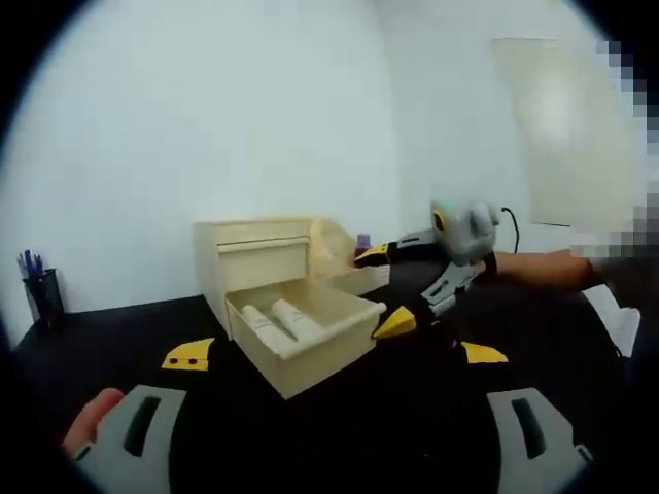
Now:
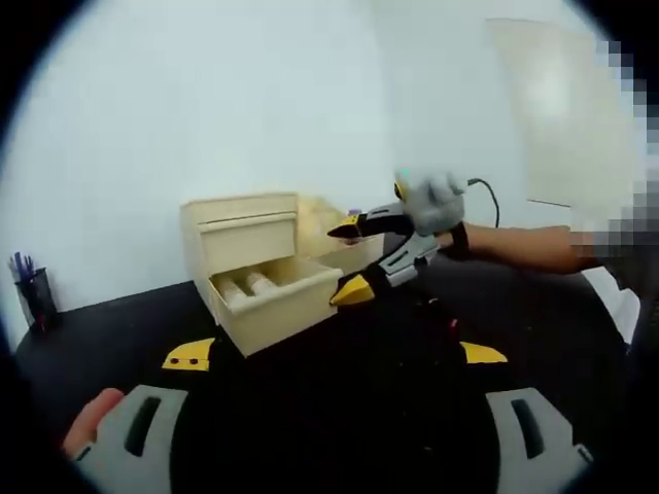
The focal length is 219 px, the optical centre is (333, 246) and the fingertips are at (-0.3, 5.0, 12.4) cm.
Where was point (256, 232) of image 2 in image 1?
[272, 254]
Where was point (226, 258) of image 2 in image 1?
[241, 278]
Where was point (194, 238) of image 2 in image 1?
[211, 257]
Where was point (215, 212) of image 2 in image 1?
[233, 234]
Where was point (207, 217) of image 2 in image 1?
[225, 239]
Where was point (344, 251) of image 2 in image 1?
[354, 274]
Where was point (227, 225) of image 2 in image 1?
[244, 248]
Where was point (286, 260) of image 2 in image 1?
[298, 281]
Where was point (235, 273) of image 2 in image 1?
[250, 292]
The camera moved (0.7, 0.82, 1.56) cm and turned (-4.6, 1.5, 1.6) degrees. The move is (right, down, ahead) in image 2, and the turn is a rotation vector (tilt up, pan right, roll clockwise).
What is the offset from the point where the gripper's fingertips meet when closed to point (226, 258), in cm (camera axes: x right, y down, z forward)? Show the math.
Match in image 1: (241, 278)
Lens distortion: too large to triangulate
Depth ≈ 22.4 cm
Right of the camera ≈ -12.1 cm
Down from the camera ≈ 1.4 cm
From the fingertips = (right, down, depth) - fingertips = (-12.1, 1.4, 22.4) - (-0.3, 5.0, 12.4) = (-11.8, -3.6, 10.0) cm
Between the fingers? no
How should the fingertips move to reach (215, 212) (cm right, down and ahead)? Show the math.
Match in image 1: (233, 234)
Lens distortion: too large to triangulate
Depth ≈ 20.7 cm
Right of the camera ≈ -12.6 cm
Down from the camera ≈ -3.6 cm
From the fingertips = (right, down, depth) - fingertips = (-12.6, -3.6, 20.7) - (-0.3, 5.0, 12.4) = (-12.3, -8.6, 8.3) cm
Between the fingers? no
